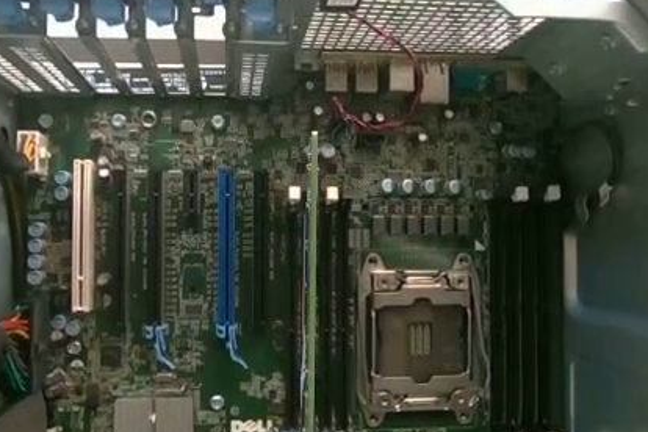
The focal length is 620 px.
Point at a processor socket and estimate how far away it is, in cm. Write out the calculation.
Location: (421, 343)
Opposite edges: (421, 271), (421, 410)
Span in the image = 410 - 271 = 139 px
True span ≈ 8.3 cm
Depth = focal length × true span / span in the image = 620 × 8.3 / 139 = 37.0 cm
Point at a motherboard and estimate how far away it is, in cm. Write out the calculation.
Location: (254, 268)
Opposite edges: (49, 308), (558, 297)
Span in the image = √((558 - 49)² + (308 - 297)²) = 509 px
True span ≈ 30.5 cm
Depth = focal length × true span / span in the image = 620 × 30.5 / 509 = 37.2 cm
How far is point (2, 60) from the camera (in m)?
0.29
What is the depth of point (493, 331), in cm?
37.3
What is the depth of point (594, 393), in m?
0.35
